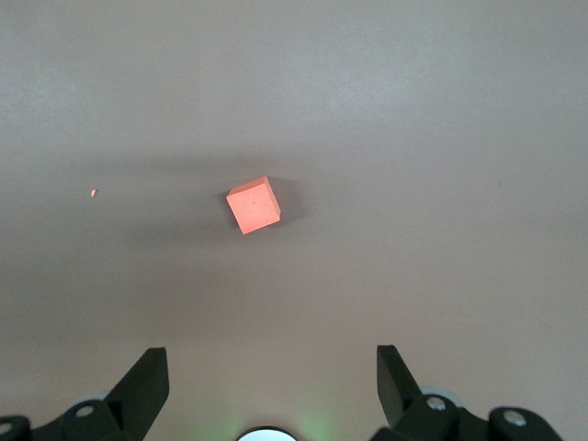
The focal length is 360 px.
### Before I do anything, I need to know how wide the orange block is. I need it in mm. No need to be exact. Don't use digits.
Sixty-five millimetres

